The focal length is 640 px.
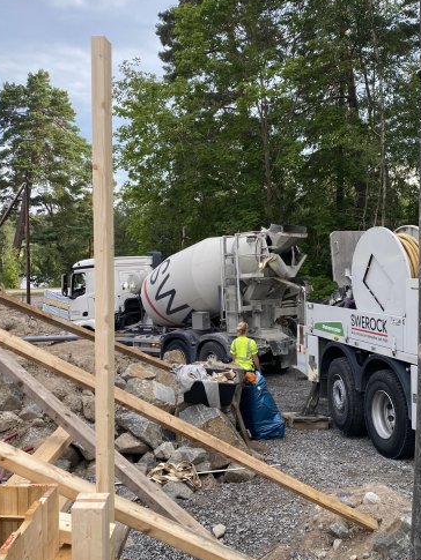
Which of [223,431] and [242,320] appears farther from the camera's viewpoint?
[242,320]

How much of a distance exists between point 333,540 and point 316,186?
1670 cm

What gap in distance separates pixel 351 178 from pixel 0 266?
31.2 m

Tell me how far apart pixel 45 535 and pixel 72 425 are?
1523mm

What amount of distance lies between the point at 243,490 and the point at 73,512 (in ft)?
15.5

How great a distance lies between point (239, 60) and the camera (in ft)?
68.0

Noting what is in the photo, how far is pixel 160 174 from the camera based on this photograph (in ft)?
71.0

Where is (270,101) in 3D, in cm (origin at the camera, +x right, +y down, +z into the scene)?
(191, -573, 2045)

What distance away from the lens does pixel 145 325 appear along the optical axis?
15.8m

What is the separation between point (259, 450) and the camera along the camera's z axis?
8127 mm

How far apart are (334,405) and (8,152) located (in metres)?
38.4

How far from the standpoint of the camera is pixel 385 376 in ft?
26.2

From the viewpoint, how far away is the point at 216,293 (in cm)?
1359

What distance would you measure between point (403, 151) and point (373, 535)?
53.1 ft

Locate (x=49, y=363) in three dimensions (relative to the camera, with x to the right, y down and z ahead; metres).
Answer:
(-1.13, 0.58, 4.56)

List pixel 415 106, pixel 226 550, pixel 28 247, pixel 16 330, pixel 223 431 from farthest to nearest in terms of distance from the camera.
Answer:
pixel 28 247
pixel 415 106
pixel 16 330
pixel 223 431
pixel 226 550

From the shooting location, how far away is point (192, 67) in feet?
69.6

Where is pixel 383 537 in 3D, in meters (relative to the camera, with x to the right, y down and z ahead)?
(1.33, 1.98, 4.89)

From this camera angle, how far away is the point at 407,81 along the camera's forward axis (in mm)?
19292

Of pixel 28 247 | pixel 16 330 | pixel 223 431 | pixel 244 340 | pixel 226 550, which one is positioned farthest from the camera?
pixel 28 247

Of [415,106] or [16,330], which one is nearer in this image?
[16,330]

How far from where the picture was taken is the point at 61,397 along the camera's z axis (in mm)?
8153

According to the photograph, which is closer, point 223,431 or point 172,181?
point 223,431
